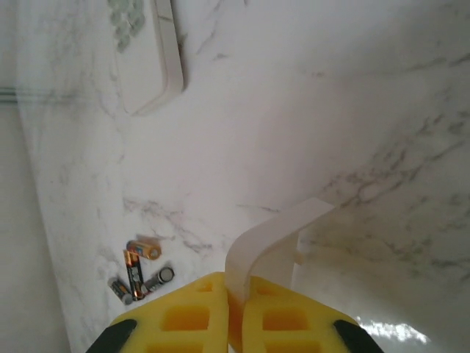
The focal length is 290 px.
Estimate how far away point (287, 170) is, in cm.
10.9
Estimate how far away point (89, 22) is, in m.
0.25
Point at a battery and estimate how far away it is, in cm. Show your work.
Position in the image: (133, 262)
Edges: (131, 253), (139, 299)
Span in pixels = √((139 - 131)² + (299 - 253)²) = 47 px
Real span ≈ 3.9 cm
Distance = focal length × real span / span in pixels = 290 × 3.9 / 47 = 24.1 cm
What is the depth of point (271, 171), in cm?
11.5
